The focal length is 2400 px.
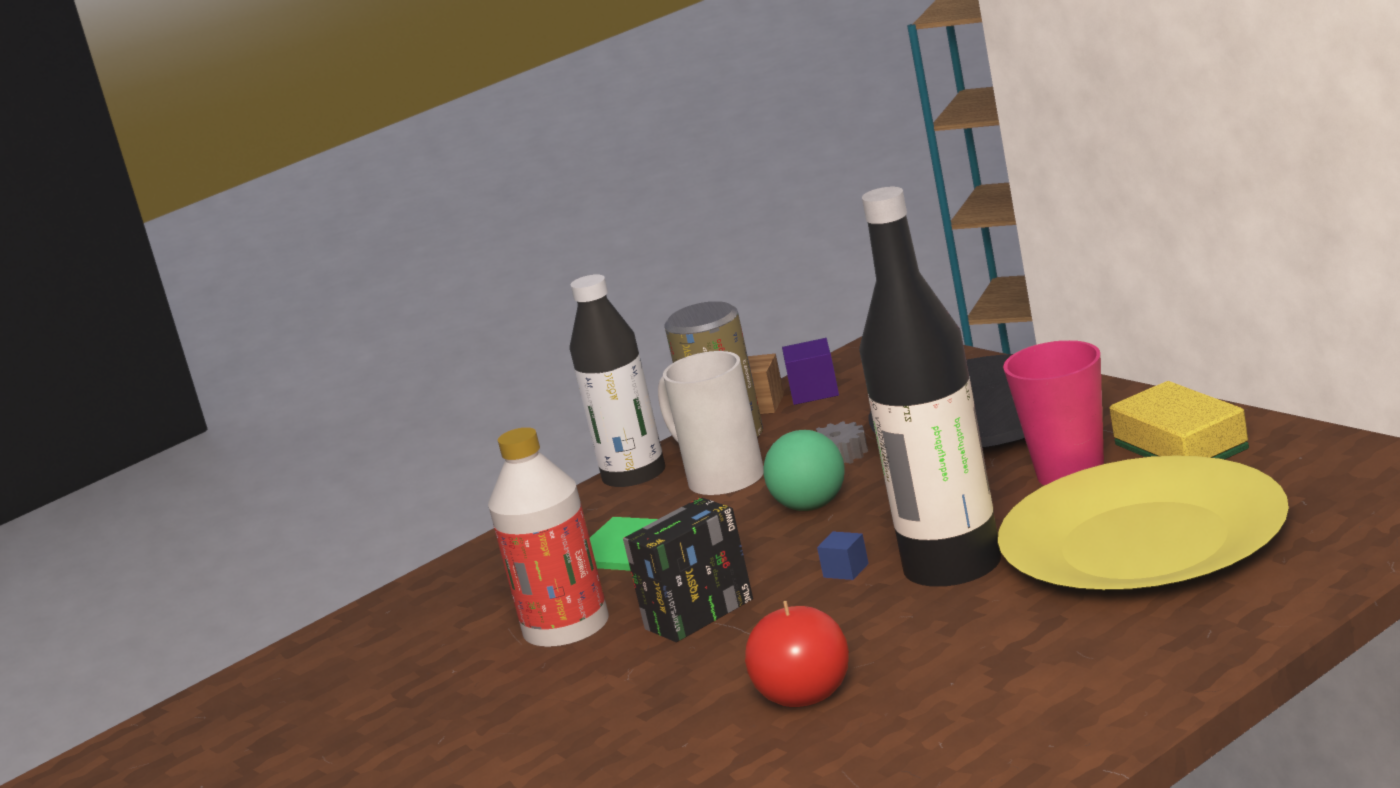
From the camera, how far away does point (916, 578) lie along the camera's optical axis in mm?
1813

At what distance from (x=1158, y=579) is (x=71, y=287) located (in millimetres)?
3257

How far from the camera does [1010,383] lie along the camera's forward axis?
6.219ft

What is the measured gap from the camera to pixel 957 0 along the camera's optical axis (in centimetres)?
353.6

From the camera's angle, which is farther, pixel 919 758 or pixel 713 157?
pixel 713 157

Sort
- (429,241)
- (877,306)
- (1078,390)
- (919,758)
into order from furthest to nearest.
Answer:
1. (429,241)
2. (1078,390)
3. (877,306)
4. (919,758)

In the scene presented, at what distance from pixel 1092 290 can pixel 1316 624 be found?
799 millimetres

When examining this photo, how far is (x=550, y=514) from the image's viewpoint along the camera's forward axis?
180.7cm

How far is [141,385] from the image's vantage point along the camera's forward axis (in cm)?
470.2

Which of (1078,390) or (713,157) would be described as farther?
(713,157)

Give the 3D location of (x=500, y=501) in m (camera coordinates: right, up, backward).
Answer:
(-0.151, -0.081, -1.815)

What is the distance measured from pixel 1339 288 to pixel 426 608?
86.1 centimetres

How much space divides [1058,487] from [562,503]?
0.389 metres

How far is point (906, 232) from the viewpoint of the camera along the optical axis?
1.727 metres

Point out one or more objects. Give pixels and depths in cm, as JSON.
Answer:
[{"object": "sponge", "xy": [1178, 424], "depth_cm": 189.4}, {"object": "mug", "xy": [711, 422], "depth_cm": 201.7}]

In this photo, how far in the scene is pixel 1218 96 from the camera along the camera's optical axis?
2165 millimetres

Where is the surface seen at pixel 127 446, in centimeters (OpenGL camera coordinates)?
(-112.4, -10.3, -470.5)

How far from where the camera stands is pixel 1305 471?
1853 mm
